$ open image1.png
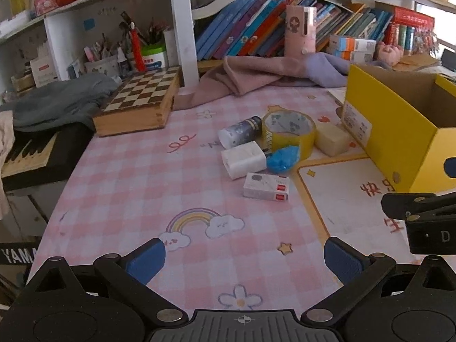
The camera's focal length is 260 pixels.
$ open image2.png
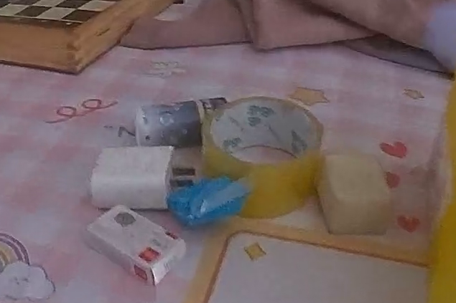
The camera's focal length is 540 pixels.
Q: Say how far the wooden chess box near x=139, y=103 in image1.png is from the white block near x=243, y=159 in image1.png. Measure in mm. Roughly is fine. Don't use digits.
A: two hundred sixty-five millimetres
